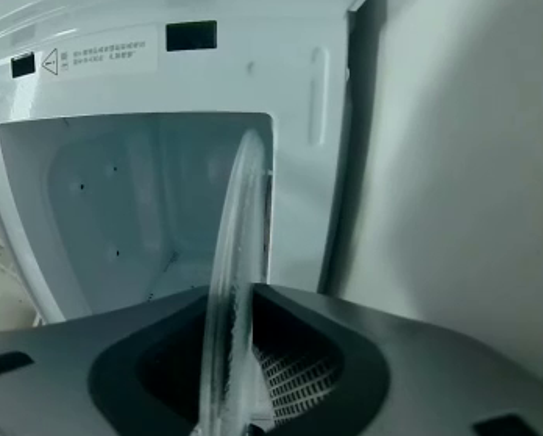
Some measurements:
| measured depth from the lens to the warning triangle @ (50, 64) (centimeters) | 7 |
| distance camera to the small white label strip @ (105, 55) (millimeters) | 73 |
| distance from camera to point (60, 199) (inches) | 6 |
